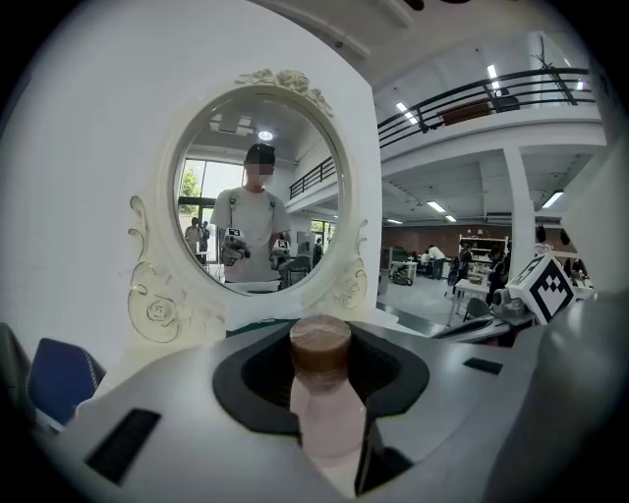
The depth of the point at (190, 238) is 25 cm.
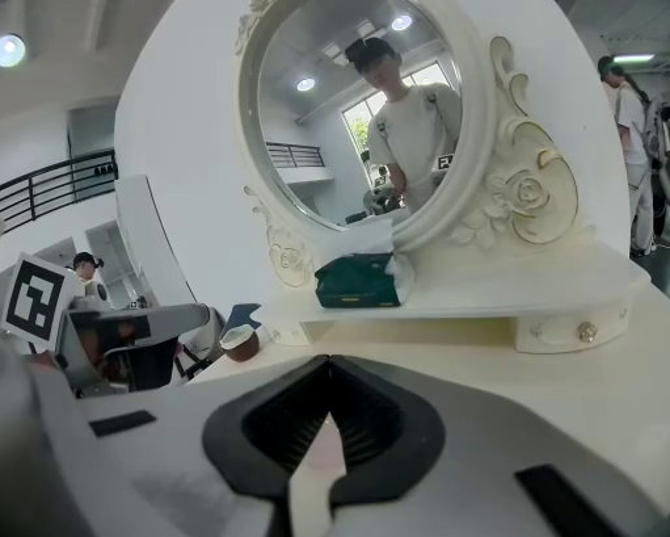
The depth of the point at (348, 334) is 42 cm.
